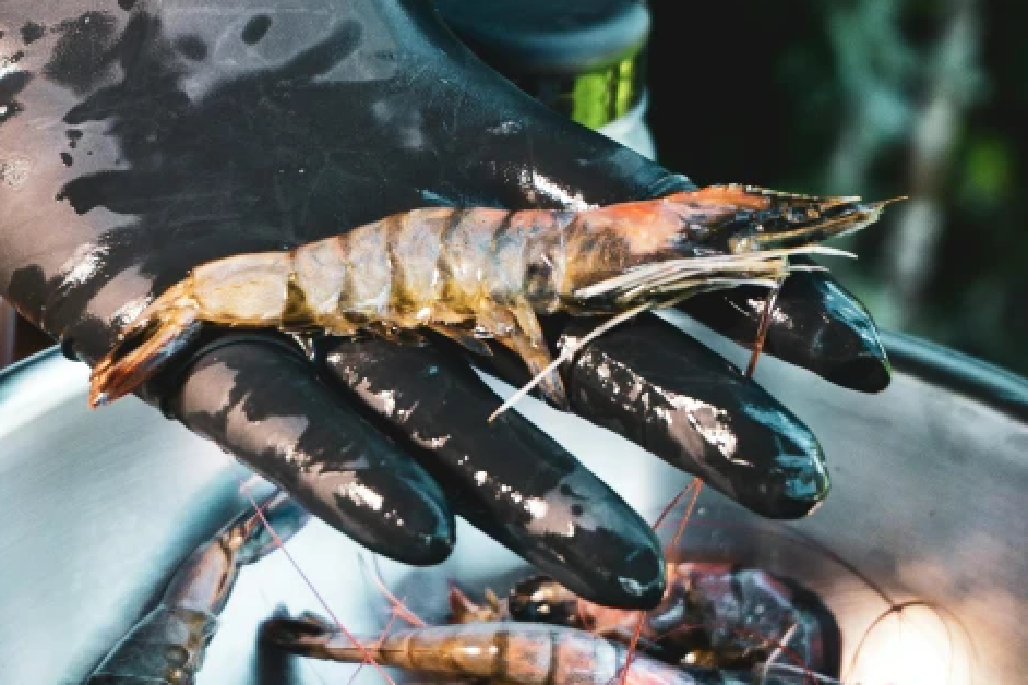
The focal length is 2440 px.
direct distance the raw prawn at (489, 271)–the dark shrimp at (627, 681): 4.5 in
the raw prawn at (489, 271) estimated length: 5.9 in
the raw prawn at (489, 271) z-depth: 19.2 in
